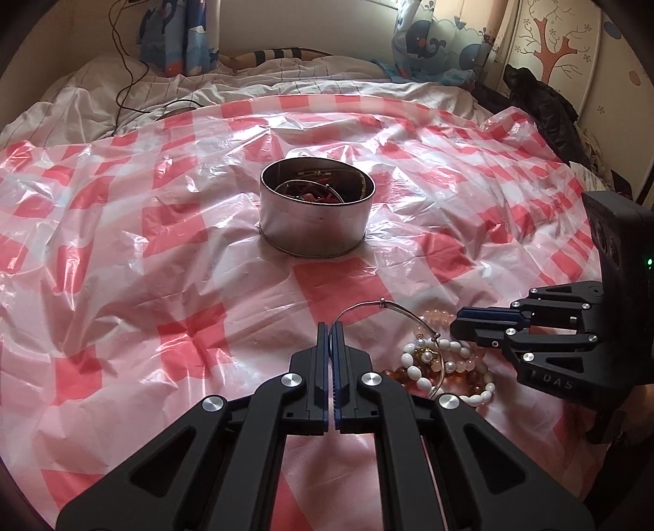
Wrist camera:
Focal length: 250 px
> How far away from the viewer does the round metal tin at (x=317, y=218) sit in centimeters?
17.8
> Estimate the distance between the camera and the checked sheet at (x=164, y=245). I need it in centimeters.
16.7
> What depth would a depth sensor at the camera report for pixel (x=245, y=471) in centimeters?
4.2
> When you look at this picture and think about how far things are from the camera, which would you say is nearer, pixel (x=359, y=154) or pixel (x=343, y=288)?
pixel (x=343, y=288)
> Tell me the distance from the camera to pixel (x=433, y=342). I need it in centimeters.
15.8
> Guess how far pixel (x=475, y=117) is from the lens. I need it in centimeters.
66.8
